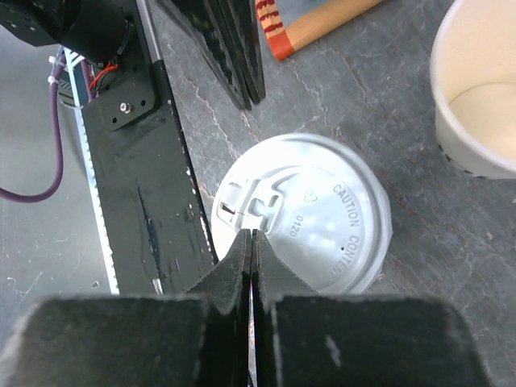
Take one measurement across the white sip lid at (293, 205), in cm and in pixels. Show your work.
Physical span ≈ 8.4 cm
Endpoints: (223, 181), (390, 238)
Span in pixels = √((390 − 223)² + (238 − 181)²) = 176 px
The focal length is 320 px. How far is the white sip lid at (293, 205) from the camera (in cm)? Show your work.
Distance = focal length × physical span ÷ span in pixels = 320 × 8.4 ÷ 176 = 15.3 cm
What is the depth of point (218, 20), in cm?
8.5
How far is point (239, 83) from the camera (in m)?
0.104
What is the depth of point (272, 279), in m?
0.090
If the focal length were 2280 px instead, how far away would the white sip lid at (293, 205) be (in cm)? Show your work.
Distance = focal length × physical span ÷ span in pixels = 2280 × 8.4 ÷ 176 = 108.8 cm
